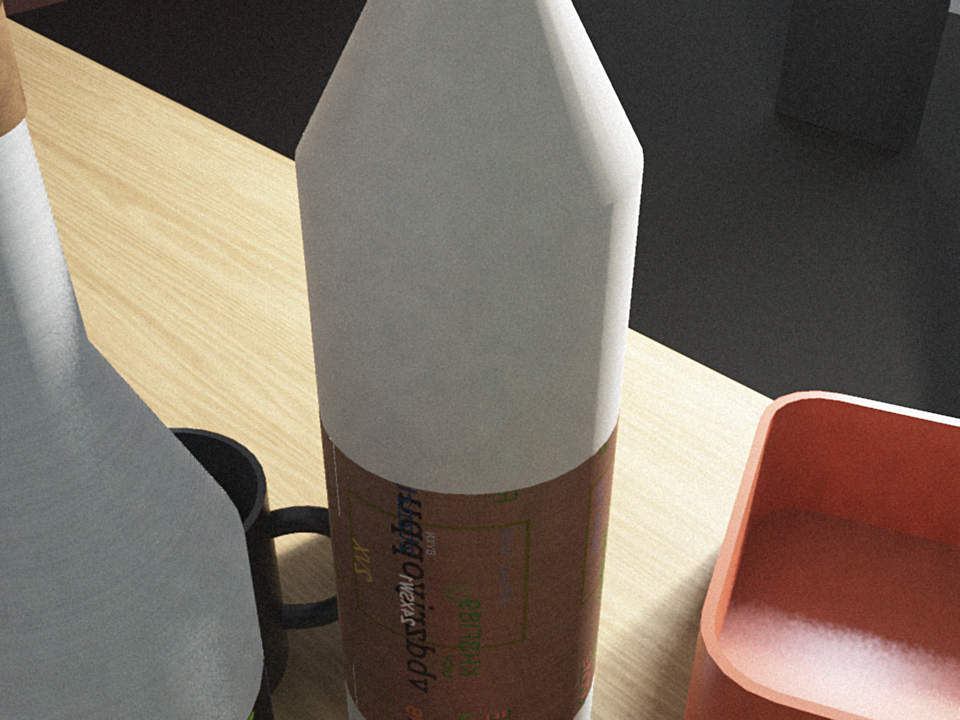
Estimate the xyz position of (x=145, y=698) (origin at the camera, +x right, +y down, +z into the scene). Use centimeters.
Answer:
(-6.3, 6.3, 21.4)

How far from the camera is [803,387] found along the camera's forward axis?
1827 millimetres

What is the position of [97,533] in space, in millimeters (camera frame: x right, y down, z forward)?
(-68, 31, 204)

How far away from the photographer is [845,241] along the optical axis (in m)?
2.214

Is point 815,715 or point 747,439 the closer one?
point 815,715

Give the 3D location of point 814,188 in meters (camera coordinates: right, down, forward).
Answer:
(0.702, -0.360, 2.398)

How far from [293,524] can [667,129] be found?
2361 mm

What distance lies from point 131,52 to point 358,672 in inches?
115.92

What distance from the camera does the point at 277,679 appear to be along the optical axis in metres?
0.438

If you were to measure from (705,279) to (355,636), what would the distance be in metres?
1.812

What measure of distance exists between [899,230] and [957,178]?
0.985ft

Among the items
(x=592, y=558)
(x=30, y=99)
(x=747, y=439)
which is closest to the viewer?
(x=592, y=558)

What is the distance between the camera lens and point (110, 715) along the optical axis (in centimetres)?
21.1

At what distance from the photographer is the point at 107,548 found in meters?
0.205

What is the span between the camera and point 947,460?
18.78 inches

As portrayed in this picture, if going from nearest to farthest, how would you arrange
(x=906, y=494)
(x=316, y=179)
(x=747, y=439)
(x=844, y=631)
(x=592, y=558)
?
(x=316, y=179) < (x=592, y=558) < (x=844, y=631) < (x=906, y=494) < (x=747, y=439)

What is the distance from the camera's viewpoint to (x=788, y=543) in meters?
0.500

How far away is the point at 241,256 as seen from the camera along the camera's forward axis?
0.705 meters

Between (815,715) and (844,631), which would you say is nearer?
(815,715)

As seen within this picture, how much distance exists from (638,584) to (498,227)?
10.55 inches

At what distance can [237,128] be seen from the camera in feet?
8.634

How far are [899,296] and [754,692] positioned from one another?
1.835 meters
